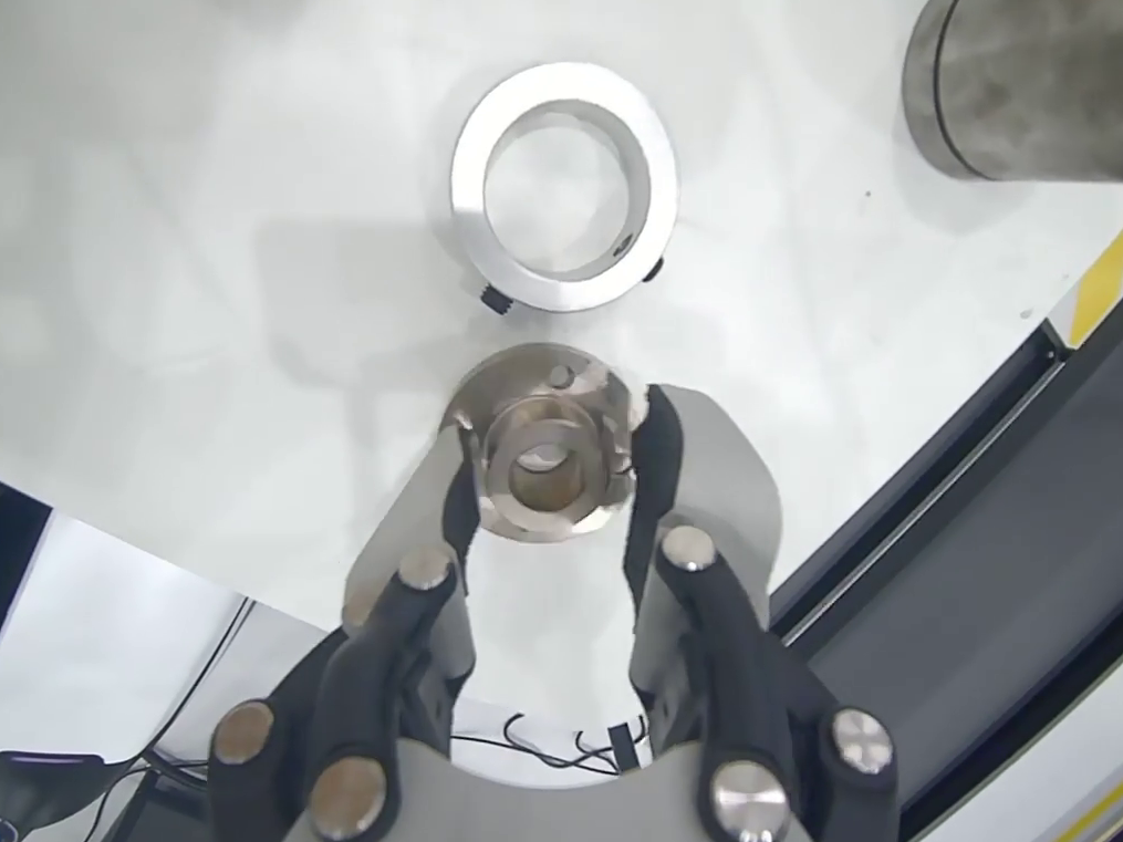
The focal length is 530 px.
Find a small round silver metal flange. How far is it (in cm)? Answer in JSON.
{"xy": [590, 93], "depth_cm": 10.3}
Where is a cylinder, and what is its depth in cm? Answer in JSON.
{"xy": [1037, 56], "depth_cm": 8.7}
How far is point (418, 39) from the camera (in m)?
0.106
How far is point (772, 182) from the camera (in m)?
0.126
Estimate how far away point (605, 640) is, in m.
0.184
